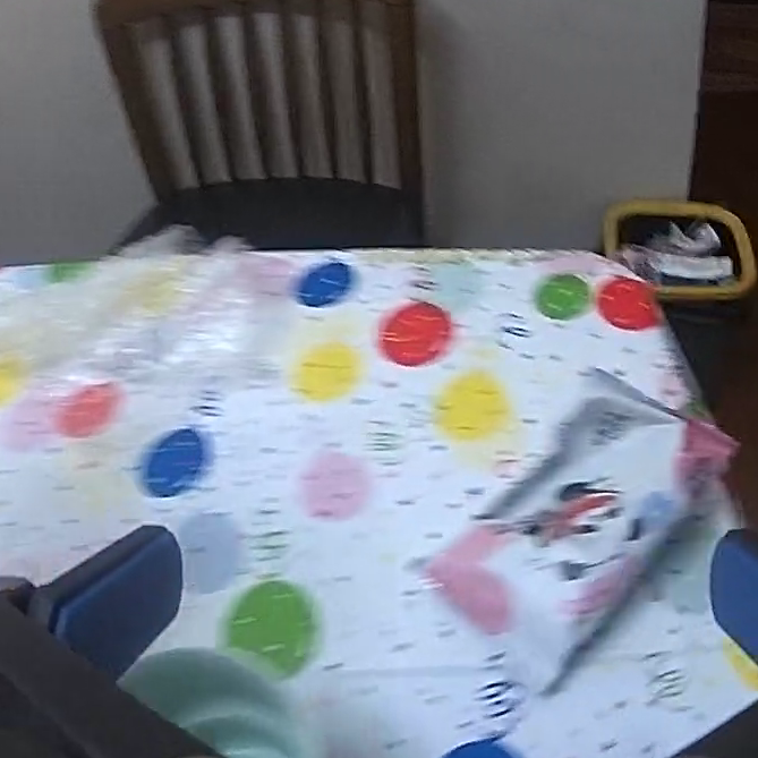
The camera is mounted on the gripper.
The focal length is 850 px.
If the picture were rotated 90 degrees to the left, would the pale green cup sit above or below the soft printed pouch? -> Below
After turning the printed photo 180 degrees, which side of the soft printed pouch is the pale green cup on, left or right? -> Right
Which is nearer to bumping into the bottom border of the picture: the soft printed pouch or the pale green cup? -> The pale green cup
